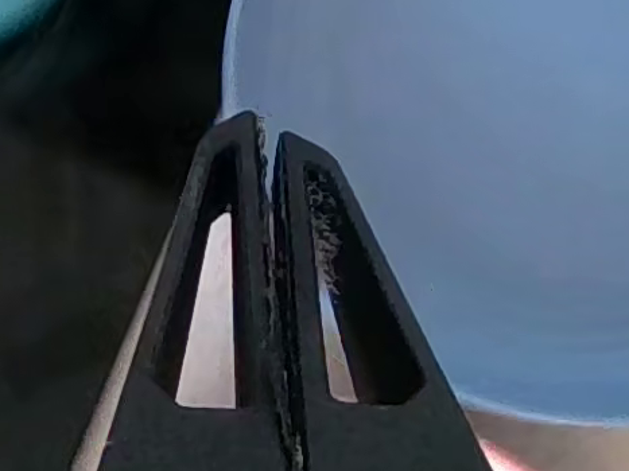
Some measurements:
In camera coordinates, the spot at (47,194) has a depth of 28 cm.
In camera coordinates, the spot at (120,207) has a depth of 28 cm.
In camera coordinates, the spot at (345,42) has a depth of 27 cm.
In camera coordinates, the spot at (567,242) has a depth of 27 cm.
